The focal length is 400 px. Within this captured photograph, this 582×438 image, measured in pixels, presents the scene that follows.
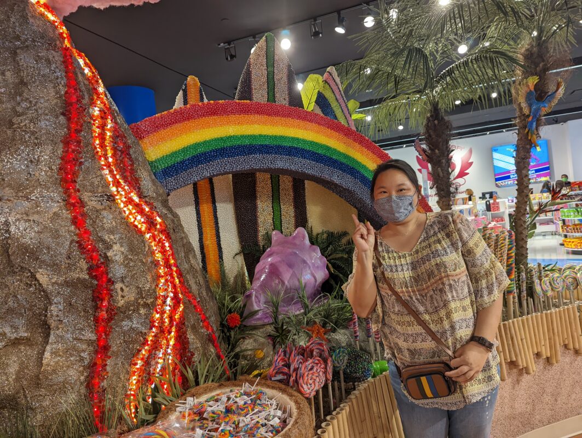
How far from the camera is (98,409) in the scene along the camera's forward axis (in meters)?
1.43

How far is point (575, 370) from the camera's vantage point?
2814 millimetres

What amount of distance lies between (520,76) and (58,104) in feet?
11.0

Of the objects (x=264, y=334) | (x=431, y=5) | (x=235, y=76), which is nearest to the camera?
(x=264, y=334)

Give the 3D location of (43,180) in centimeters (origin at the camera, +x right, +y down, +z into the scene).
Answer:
(-88, -14, 144)

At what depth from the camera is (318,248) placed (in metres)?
2.73

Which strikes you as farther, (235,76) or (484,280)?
(235,76)

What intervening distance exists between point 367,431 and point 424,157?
115 inches

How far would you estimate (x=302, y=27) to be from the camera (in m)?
5.43

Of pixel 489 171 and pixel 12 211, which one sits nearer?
pixel 12 211

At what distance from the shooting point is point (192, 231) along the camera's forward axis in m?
2.60

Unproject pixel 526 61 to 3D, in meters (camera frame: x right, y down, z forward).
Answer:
(1.86, -1.24, 3.20)

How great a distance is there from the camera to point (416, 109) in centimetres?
470

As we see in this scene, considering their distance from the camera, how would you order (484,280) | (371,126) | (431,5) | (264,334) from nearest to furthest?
(484,280)
(264,334)
(431,5)
(371,126)

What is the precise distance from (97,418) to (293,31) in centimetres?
524

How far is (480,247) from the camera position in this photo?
1.33 metres

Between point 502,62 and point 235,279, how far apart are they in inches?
123

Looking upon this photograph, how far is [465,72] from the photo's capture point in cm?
343

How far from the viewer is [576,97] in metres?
9.88

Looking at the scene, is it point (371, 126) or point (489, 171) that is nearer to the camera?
point (371, 126)

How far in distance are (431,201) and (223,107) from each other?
1009 cm

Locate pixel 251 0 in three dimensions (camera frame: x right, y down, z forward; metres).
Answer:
(-0.45, -2.51, 4.65)

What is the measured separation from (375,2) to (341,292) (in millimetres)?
3817
